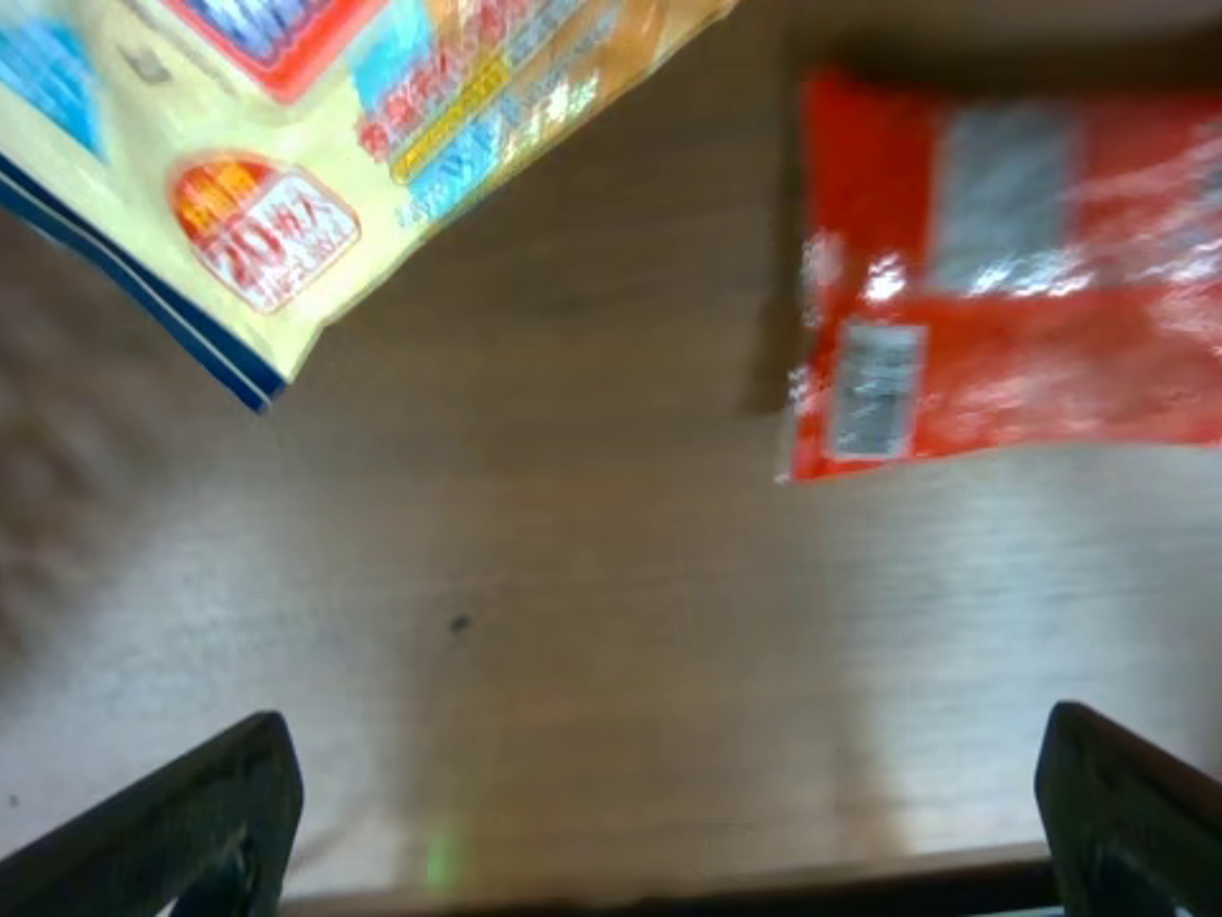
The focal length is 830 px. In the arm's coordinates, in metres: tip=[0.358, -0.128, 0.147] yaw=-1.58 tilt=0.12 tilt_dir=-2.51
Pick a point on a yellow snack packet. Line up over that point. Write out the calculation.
Yellow snack packet: at (245, 143)
Going straight down, the gripper lands at: (632, 277)
Gap right in the image ≈ -0.084 m
Gap up in the image ≈ 0.042 m
Image right, in the arm's axes = (cos(yaw), sin(yaw)) = (cos(-1.58), sin(-1.58)) = (-0.009, -1.000)
Image up, in the arm's axes = (-sin(yaw), cos(yaw)) = (1.000, -0.009)
Move = gap right · image right + gap up · image up = -0.084 · (-0.009, -1.000) + 0.042 · (1.000, -0.009) = (0.043, 0.084) m
Goal = tip + move = (0.358, -0.128) + (0.043, 0.084) = (0.401, -0.044) m
Distance to move = √(0.043² + 0.084²) = 0.094 m
Already lined up (within 0.02 m)? 0.094 ≥ 0.02, so no
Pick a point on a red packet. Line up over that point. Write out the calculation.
Red packet: at (1083, 253)
Going straight down, the gripper lands at: (632, 277)
Gap right in the image ≈ 0.112 m
Gap up in the image ≈ 0.016 m
Image right, in the arm's axes = (cos(yaw), sin(yaw)) = (cos(-1.58), sin(-1.58)) = (-0.009, -1.000)
Image up, in the arm's axes = (-sin(yaw), cos(yaw)) = (1.000, -0.009)
Move = gap right · image right + gap up · image up = 0.112 · (-0.009, -1.000) + 0.016 · (1.000, -0.009) = (0.015, -0.112) m
Goal = tip + move = (0.358, -0.128) + (0.015, -0.112) = (0.373, -0.240) m
Distance to move = √(0.015² + (-0.112)²) = 0.113 m
Already lined up (within 0.02 m)? 0.113 ≥ 0.02, so no
